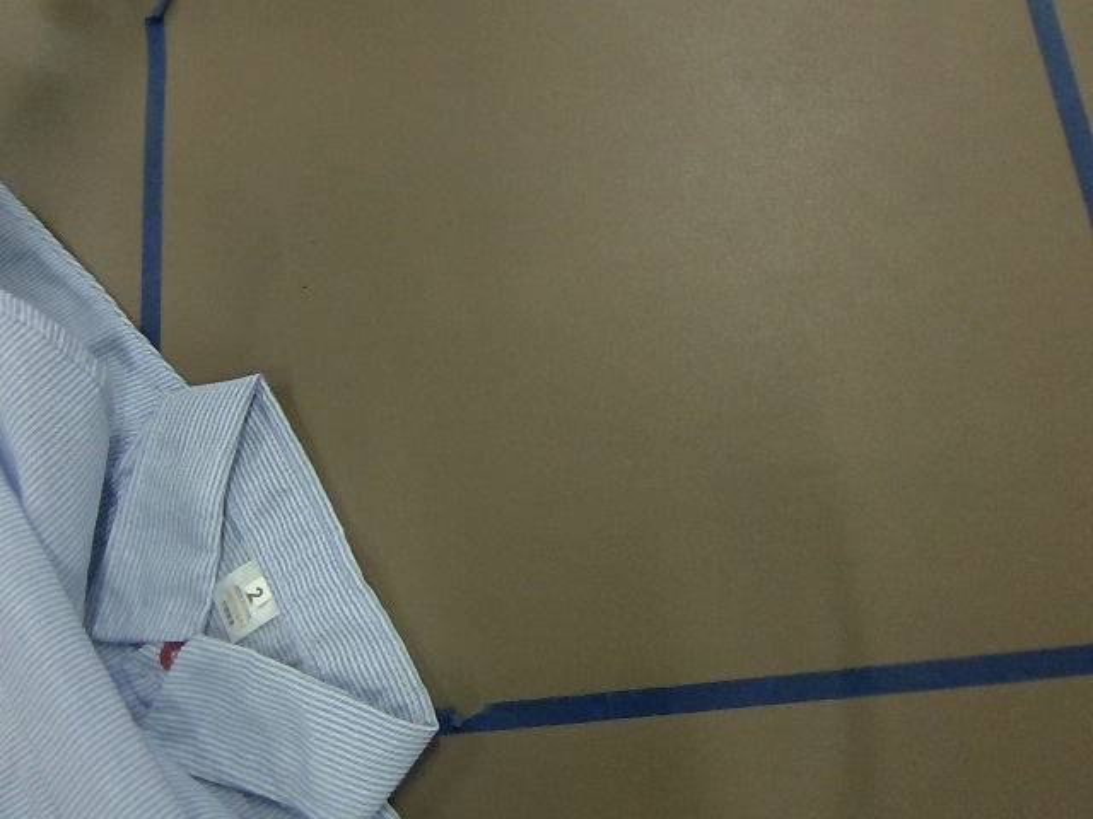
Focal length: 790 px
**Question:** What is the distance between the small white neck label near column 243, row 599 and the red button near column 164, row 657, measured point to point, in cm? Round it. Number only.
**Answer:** 4

